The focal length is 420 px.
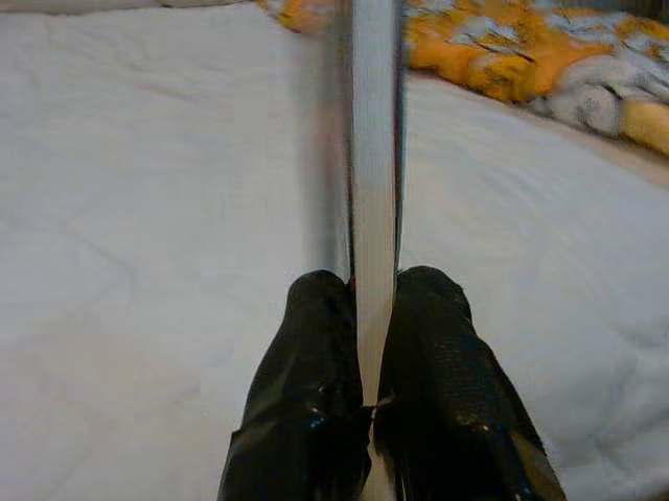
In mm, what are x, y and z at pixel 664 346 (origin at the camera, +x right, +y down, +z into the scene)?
(264, 80, 334)

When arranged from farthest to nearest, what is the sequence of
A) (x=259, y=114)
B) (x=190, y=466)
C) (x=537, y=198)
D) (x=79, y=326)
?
(x=259, y=114)
(x=537, y=198)
(x=79, y=326)
(x=190, y=466)

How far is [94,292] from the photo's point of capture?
0.310 m

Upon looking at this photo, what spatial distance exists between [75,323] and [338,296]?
278mm

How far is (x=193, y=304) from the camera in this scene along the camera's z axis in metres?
0.310

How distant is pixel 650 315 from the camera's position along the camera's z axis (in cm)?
34.5

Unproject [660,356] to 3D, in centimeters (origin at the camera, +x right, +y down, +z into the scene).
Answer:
(25.8, 8.7, 33.1)

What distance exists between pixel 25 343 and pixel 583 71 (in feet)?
2.186

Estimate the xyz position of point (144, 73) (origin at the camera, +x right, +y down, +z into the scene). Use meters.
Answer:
(-0.300, -0.275, 0.668)

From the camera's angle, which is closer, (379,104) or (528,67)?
(379,104)

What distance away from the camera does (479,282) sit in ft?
1.142

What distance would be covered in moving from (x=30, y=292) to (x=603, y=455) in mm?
438

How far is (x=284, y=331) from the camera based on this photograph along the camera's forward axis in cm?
7.3

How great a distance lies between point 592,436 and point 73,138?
589 millimetres

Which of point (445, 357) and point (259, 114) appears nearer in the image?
point (445, 357)

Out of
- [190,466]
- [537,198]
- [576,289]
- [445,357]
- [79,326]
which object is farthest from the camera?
[537,198]

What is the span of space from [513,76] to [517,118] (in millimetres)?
68

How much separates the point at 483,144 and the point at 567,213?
0.148 m

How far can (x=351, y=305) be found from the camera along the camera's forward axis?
0.259ft

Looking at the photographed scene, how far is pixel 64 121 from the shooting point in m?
0.526

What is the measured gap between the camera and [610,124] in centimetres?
52.3

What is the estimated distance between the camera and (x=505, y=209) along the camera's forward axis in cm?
42.6

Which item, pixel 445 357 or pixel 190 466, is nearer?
pixel 445 357
